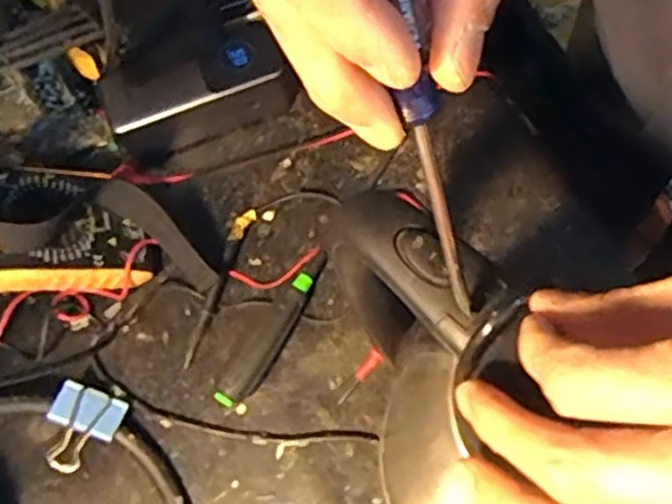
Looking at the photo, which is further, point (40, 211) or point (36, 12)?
point (36, 12)

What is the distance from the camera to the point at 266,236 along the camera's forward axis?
52.3 cm

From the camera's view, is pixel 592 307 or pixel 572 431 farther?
pixel 592 307

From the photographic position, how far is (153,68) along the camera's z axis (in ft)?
1.624

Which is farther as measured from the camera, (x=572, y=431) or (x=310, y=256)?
(x=310, y=256)

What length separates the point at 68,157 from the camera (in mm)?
561

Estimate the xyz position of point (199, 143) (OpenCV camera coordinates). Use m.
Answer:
(-0.104, -0.083, 0.554)

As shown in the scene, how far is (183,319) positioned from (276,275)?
7.2cm

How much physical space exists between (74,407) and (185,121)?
0.697ft

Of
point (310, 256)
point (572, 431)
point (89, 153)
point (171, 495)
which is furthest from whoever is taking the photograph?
point (89, 153)

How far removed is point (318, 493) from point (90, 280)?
8.00 inches

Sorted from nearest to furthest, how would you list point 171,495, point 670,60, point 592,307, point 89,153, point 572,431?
point 572,431 < point 592,307 < point 670,60 < point 171,495 < point 89,153

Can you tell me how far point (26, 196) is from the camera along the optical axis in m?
0.478

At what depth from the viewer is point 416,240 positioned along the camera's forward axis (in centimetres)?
28.5

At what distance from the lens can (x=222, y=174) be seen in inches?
21.31

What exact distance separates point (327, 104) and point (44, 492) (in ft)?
1.323

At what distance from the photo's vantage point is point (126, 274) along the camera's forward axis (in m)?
0.496

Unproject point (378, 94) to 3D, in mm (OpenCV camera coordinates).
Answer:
(11, -40, 179)

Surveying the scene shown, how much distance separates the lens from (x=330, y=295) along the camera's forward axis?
502 mm

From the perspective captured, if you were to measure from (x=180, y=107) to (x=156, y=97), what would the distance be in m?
0.022

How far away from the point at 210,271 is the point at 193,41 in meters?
0.163

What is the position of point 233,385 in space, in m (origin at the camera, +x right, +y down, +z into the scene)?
(-0.065, 0.085, 0.464)

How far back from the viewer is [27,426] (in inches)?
19.41
